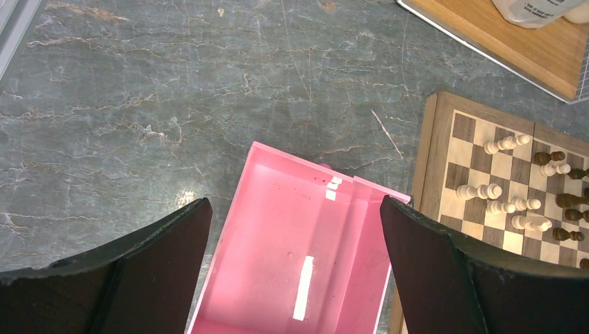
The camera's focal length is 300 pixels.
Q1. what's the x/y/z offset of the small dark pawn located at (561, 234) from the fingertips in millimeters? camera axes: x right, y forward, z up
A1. (326, 217, -64)

